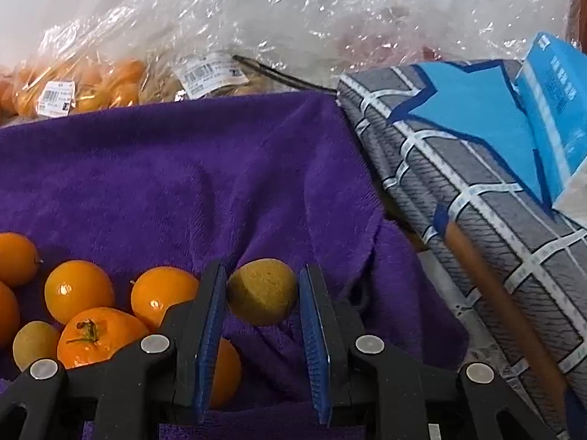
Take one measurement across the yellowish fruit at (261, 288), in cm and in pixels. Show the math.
Physical size ≈ 2.4 cm
Edge pixels: (261, 259), (261, 326)
Apparent size = 326 - 259 = 67 px
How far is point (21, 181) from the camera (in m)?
0.25
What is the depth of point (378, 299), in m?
0.13
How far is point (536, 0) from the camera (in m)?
0.32
